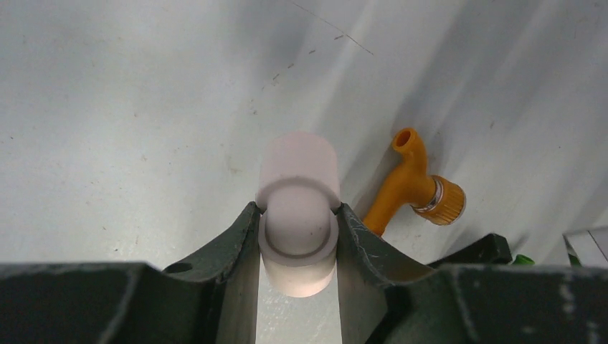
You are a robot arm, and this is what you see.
range to the surface at (305, 178) = 5 inches
the surface at (197, 263) depth from viewpoint = 3 inches
range the surface at (487, 47) to the surface at (197, 263) = 10 inches
further back: the surface at (386, 187) or the surface at (252, 297) = the surface at (386, 187)
